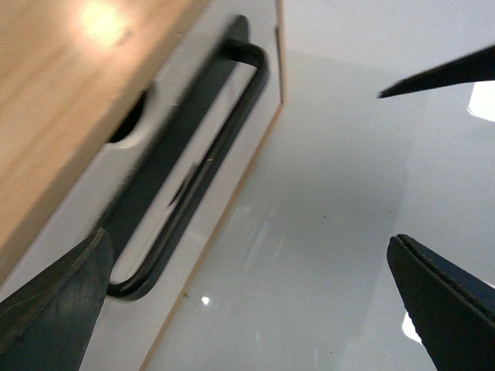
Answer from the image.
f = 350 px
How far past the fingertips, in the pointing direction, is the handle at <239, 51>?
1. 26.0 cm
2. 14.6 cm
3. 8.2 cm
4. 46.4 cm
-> 2
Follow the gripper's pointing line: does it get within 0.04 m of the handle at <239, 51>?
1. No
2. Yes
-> 2
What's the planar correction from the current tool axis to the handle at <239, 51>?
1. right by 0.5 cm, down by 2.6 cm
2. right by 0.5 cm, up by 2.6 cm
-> 2
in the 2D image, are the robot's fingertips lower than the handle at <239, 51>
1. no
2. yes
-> 2
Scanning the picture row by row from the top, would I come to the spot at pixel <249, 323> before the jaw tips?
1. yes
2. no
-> 2
